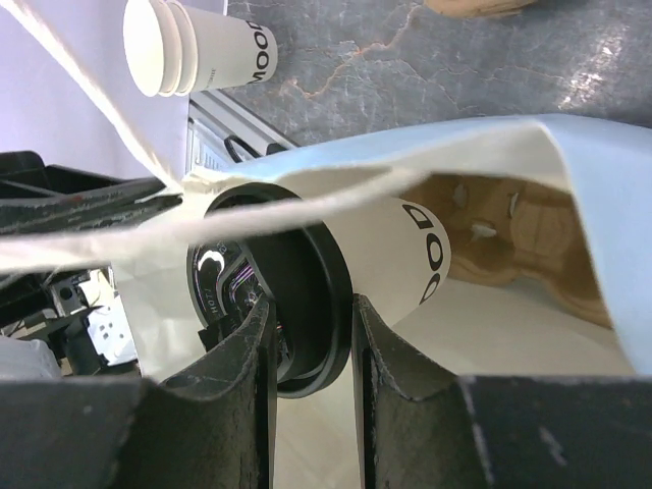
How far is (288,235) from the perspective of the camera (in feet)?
0.469

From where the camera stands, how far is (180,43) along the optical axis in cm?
36.4

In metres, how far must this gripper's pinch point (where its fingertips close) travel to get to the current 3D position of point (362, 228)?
0.040

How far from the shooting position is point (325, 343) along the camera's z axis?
5.88 inches

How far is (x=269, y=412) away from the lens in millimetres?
89

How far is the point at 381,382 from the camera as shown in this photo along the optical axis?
0.232 feet

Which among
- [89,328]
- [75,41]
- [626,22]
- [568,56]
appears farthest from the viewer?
[75,41]

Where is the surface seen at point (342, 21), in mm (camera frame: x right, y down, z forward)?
(18, -214, 379)

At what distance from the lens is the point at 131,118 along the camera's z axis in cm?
58.6

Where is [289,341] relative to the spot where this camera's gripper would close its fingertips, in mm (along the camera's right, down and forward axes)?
(-10, 13, -9)

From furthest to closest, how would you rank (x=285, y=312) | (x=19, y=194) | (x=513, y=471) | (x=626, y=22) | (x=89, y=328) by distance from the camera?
(x=89, y=328) → (x=626, y=22) → (x=19, y=194) → (x=285, y=312) → (x=513, y=471)

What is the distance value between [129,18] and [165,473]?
1.497 ft

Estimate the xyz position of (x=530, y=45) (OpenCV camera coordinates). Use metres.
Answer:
(0.142, -0.138, 0.272)

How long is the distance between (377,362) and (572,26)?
0.916 ft

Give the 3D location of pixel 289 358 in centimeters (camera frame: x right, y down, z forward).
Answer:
(-1.2, 4.0, 14.3)

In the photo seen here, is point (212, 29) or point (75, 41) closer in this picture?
point (212, 29)

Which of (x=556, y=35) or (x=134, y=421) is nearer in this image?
(x=134, y=421)

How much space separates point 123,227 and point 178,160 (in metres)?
0.573

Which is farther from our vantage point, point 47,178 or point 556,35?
point 556,35

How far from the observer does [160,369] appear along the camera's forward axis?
7.67 inches

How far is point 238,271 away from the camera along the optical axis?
0.518 ft

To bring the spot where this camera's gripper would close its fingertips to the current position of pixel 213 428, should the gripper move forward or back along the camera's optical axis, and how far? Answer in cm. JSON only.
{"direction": "back", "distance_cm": 10.0}

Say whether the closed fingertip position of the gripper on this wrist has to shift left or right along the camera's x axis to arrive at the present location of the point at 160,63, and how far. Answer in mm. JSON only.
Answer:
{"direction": "left", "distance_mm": 149}

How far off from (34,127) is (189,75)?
271 mm

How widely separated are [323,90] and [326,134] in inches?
1.82

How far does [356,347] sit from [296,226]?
0.164 feet

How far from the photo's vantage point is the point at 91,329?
0.435 m
